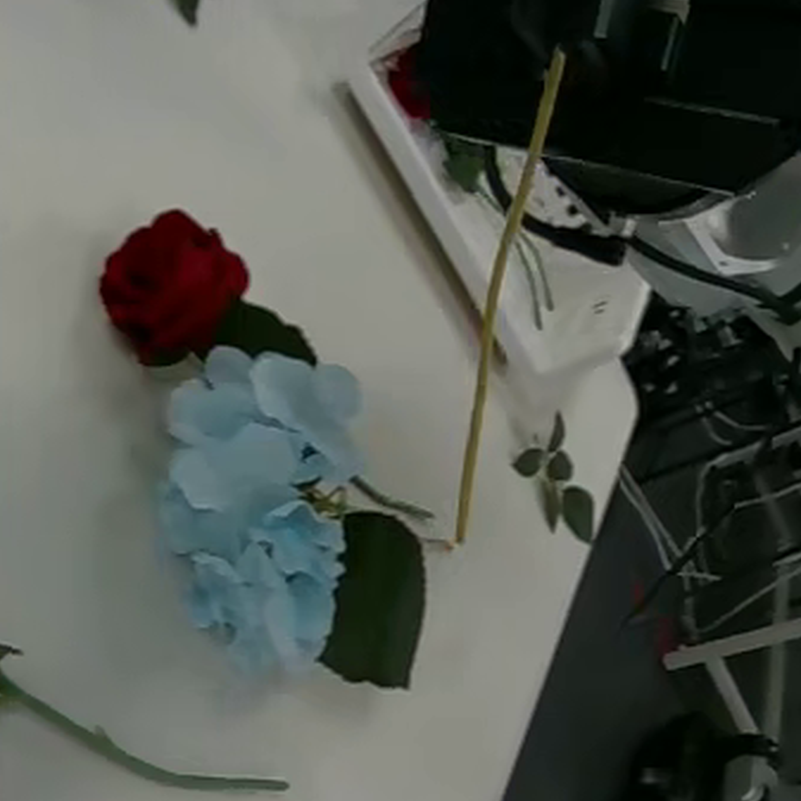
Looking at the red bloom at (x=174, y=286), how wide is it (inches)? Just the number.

2.9

